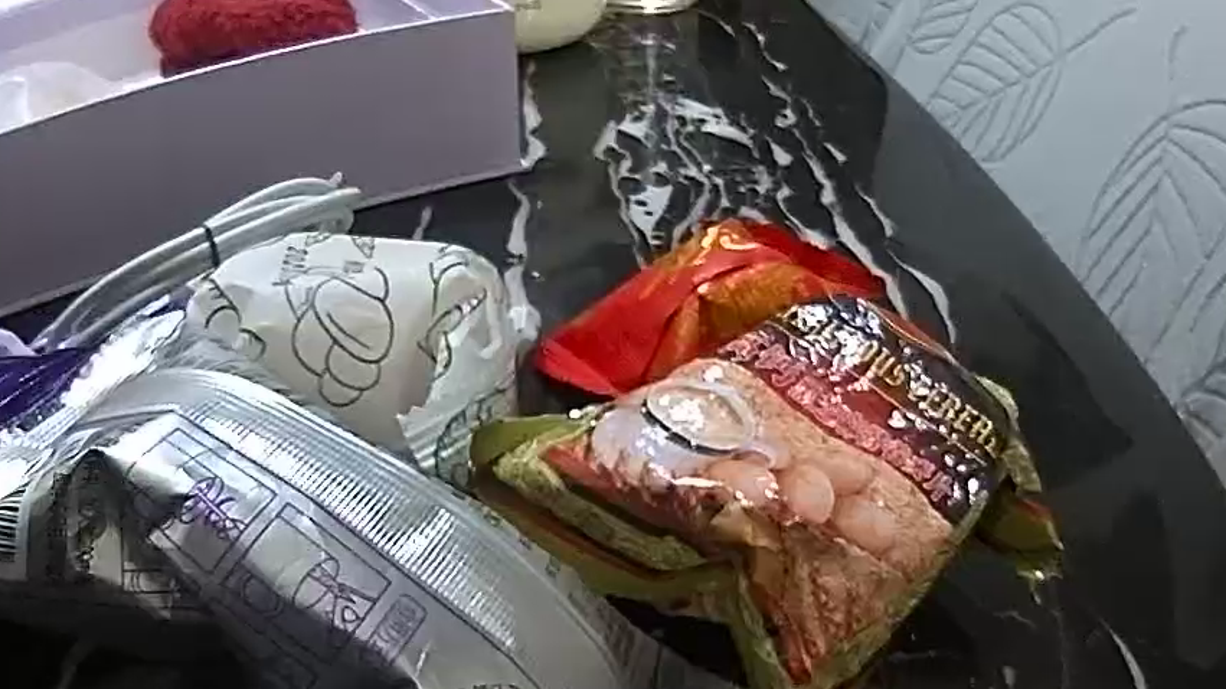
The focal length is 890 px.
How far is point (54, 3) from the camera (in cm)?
35.9
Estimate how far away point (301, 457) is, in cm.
10.4
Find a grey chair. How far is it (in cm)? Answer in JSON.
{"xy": [1193, 68], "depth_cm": 26.1}
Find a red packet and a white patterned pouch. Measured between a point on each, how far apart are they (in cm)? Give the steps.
Red packet: pixel (703, 299), depth: about 17.5 cm
White patterned pouch: pixel (358, 327), depth: about 14.3 cm
Gap across the image: about 6.6 cm
Depth gap = 17.5 - 14.3 = 3.2 cm
Straight-line distance = sqrt(gap across the image^2 + depth gap^2) = sqrt(6.6^2 + 3.2^2) = 7.3 cm
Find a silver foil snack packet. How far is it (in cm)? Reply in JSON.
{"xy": [372, 601], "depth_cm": 9.9}
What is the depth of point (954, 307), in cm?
22.7
